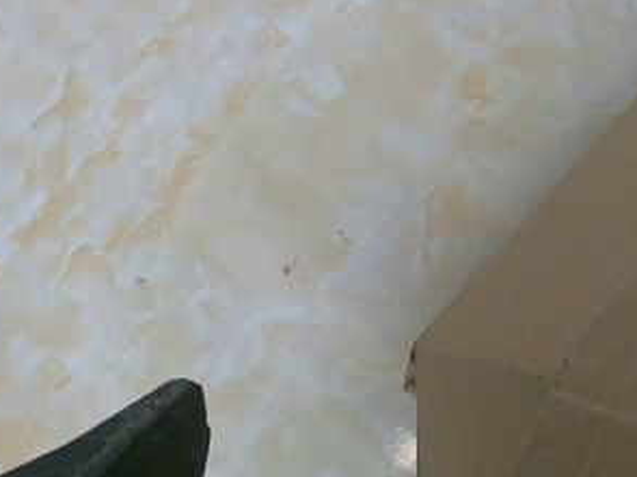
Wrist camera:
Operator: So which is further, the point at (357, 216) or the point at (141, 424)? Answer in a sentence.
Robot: Of the point at (357, 216) and the point at (141, 424), the camera is farther from the point at (357, 216).
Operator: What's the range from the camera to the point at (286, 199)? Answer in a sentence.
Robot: The distance from the camera to the point at (286, 199) comes out to 0.313 metres.
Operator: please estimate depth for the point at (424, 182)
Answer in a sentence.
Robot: The depth at the point at (424, 182) is 0.306 metres.
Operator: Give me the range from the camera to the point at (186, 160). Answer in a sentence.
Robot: The point at (186, 160) appears at a camera distance of 0.323 metres.
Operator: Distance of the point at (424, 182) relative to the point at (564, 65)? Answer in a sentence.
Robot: In the real scene, the point at (564, 65) and the point at (424, 182) are separated by 0.068 metres, point to point.
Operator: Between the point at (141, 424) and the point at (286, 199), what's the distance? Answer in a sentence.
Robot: The straight-line distance between the point at (141, 424) and the point at (286, 199) is 0.198 metres.
